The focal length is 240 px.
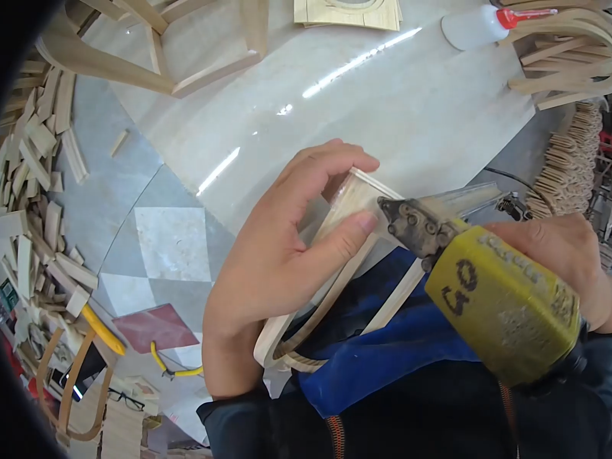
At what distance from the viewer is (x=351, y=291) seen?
32.7cm

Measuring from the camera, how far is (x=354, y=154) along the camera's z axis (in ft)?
0.524

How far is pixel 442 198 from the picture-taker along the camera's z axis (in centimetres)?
14.8

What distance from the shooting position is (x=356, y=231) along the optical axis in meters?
0.154

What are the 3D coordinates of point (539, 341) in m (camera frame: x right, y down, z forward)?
(0.090, 0.047, 0.050)

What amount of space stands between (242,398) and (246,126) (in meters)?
0.340

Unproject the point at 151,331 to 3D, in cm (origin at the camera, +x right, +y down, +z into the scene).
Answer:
(-27.8, 17.2, 31.7)

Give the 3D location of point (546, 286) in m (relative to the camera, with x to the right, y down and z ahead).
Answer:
(0.105, 0.027, 0.060)

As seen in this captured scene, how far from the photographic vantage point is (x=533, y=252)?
0.271 ft

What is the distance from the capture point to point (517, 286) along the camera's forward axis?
65 mm

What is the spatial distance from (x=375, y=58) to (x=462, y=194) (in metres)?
0.195

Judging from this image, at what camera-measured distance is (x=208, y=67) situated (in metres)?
0.178

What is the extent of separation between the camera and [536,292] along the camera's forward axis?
0.194ft

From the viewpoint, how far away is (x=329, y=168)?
153mm

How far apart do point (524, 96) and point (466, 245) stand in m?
0.478
